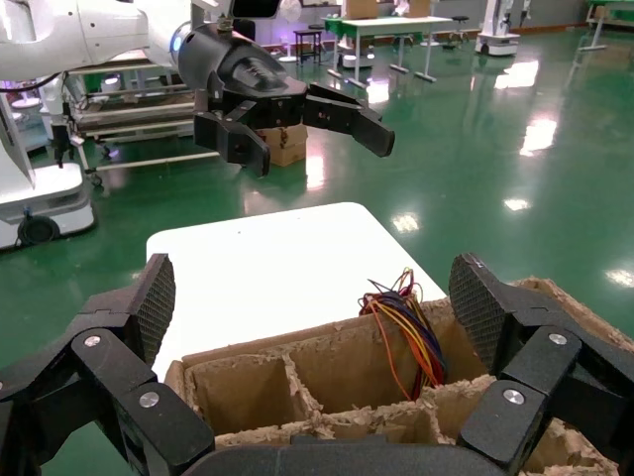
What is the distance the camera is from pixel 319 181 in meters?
2.914

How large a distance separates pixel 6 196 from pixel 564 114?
14.054ft

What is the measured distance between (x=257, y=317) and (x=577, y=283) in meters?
1.717

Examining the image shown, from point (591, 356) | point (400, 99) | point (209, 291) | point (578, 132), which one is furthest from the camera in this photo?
point (400, 99)

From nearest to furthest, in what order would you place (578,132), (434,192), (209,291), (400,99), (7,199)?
(209,291) → (7,199) → (434,192) → (578,132) → (400,99)

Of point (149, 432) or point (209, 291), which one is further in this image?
point (209, 291)

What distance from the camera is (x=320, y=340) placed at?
16.41 inches

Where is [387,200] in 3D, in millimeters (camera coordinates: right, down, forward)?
(426, -226, 2688)

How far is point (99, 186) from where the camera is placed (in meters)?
2.780

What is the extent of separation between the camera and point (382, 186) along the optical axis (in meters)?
2.846

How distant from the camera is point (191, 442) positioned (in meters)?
0.070

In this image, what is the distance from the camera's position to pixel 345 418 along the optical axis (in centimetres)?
35.2

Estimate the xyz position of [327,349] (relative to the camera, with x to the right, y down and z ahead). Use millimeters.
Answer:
(9, 109, 422)

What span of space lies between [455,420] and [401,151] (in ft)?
10.211

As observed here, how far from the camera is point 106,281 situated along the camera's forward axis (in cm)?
191.0

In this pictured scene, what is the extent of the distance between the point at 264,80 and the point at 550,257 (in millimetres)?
2171

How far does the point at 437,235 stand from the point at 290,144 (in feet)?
4.477

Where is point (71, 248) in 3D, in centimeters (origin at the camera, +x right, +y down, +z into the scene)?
(-126.6, 5.4, 212.7)

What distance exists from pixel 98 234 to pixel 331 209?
5.291 ft

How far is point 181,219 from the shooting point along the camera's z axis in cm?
247.9

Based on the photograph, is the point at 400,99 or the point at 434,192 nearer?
the point at 434,192

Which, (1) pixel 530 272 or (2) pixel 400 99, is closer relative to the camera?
(1) pixel 530 272

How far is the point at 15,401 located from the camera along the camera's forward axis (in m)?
0.081
